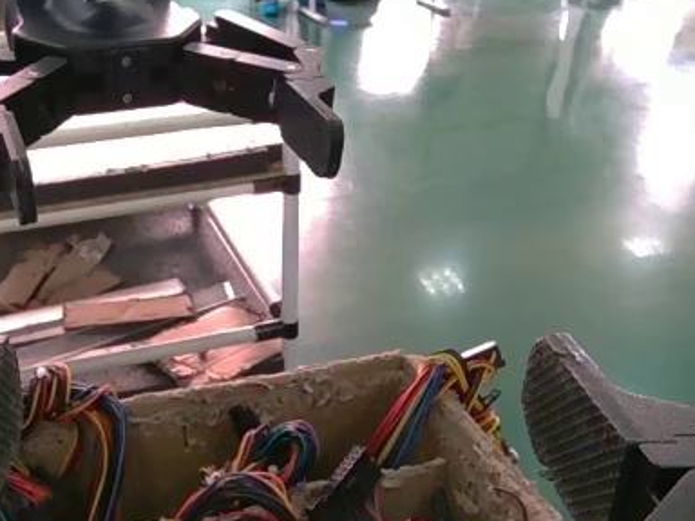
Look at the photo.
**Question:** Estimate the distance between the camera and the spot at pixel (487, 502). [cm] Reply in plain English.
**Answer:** Estimated at 42 centimeters.

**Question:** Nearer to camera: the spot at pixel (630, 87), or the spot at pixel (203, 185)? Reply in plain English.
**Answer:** Going with the spot at pixel (203, 185).

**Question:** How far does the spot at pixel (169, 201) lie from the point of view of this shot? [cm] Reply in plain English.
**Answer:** Looks like 114 centimeters.

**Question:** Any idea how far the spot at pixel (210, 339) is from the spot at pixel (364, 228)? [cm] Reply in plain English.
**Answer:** Roughly 160 centimeters.

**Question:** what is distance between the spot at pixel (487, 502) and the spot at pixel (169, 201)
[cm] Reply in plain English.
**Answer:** Around 83 centimeters.

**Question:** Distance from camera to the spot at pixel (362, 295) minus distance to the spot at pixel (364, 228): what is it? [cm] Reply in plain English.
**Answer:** Something like -42 centimeters.

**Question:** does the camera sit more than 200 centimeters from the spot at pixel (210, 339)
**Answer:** no

